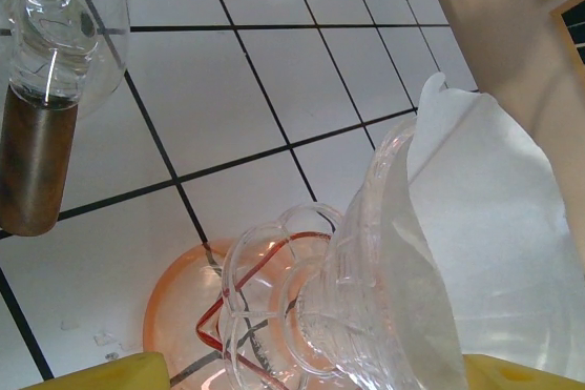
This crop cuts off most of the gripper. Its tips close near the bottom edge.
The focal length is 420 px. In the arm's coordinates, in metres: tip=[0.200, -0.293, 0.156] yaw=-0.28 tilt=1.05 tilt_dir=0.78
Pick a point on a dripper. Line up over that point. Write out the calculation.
Dripper: pixel (380, 314)
Spot straight below the gripper: (310, 373)
Offset right in the picture ≈ 0.002 m
Offset up in the picture ≈ 0.011 m
Picture right, in the arm's axes = (cos(yaw), sin(yaw)) = (cos(-0.28), sin(-0.28)) = (0.961, -0.276)
Picture up, in the arm's axes = (-sin(yaw), cos(yaw)) = (0.276, 0.961)
Move = offset right × picture right + offset up × picture up = 0.002 × (0.961, -0.276) + 0.011 × (0.276, 0.961) = (0.005, 0.010) m
Goal = tip + move = (0.200, -0.293) + (0.005, 0.010) = (0.205, -0.283) m
Distance to move = √(0.005² + 0.010²) = 0.011 m
Lined up before moving (within 0.02 m)? 0.011 < 0.02, so yes
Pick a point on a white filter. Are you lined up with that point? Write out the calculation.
White filter: pixel (496, 230)
Spot straight below the gripper: (310, 373)
Offset right in the picture ≈ 0.076 m
Offset up in the picture ≈ 0.050 m
Picture right, in the arm's axes = (cos(yaw), sin(yaw)) = (cos(-0.28), sin(-0.28)) = (0.961, -0.276)
Picture up, in the arm's axes = (-sin(yaw), cos(yaw)) = (0.276, 0.961)
Move = offset right × picture right + offset up × picture up = 0.076 × (0.961, -0.276) + 0.050 × (0.276, 0.961) = (0.087, 0.027) m
Goal = tip + move = (0.200, -0.293) + (0.087, 0.027) = (0.287, -0.266) m
Distance to move = √(0.087² + 0.027²) = 0.091 m
Lined up (within 0.02 m)? 0.091 ≥ 0.02, so no
